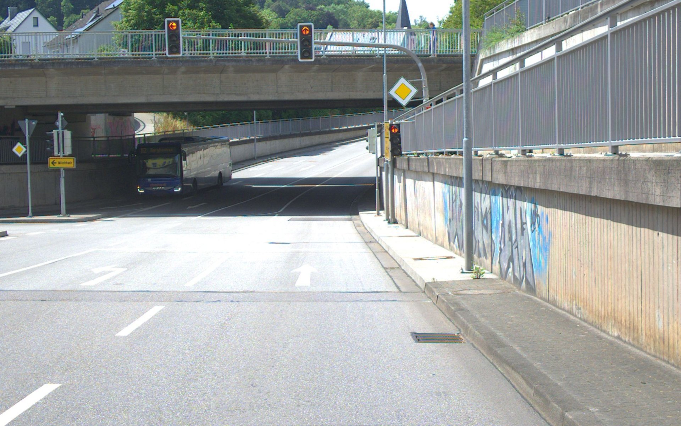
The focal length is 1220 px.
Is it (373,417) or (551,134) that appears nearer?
(373,417)

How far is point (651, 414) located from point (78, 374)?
4750 millimetres

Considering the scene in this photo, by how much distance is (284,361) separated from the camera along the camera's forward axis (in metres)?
10.7

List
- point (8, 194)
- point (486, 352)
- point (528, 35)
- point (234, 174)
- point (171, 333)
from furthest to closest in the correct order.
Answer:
point (234, 174), point (8, 194), point (528, 35), point (171, 333), point (486, 352)

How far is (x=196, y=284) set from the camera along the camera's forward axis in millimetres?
18438

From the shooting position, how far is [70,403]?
337 inches

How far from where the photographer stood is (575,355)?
9.92 meters

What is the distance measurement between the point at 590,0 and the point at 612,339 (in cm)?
1929

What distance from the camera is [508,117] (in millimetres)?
17757

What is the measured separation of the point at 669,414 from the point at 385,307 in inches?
320

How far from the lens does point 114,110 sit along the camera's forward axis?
2497 inches

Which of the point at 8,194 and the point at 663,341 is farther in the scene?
the point at 8,194

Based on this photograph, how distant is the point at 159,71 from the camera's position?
52.4 meters

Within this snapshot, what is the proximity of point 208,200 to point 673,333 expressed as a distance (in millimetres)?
53347

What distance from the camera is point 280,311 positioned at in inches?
582

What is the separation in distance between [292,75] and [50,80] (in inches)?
415

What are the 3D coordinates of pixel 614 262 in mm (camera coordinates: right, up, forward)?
(2449, -473, 10779)

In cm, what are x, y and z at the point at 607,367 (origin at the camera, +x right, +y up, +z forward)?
(205, -120, 924)

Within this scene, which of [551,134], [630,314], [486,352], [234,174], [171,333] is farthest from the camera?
[234,174]

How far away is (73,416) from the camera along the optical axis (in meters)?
8.01

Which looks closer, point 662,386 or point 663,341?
point 662,386

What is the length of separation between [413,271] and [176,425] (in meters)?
13.9

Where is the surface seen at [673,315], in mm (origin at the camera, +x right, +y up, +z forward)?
(2462, -776, 8923)
